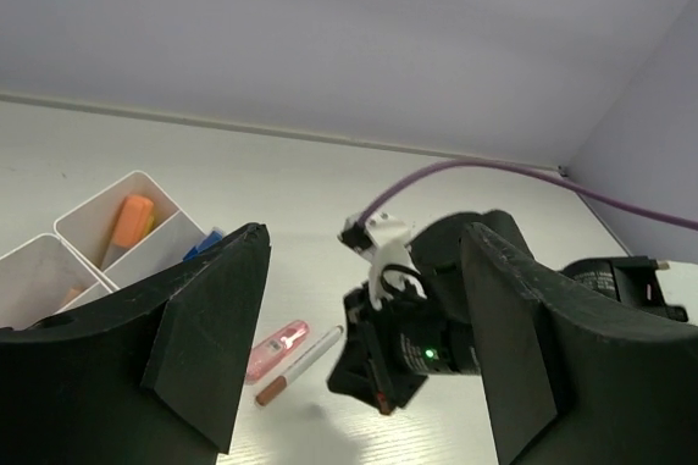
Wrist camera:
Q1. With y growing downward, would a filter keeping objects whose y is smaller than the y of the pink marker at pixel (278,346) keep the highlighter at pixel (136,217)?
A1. yes

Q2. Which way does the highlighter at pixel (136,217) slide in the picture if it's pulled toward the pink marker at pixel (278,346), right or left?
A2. right

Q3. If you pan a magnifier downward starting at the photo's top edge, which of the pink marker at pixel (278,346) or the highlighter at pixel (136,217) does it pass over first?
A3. the highlighter

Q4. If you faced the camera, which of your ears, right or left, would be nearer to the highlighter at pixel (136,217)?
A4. right

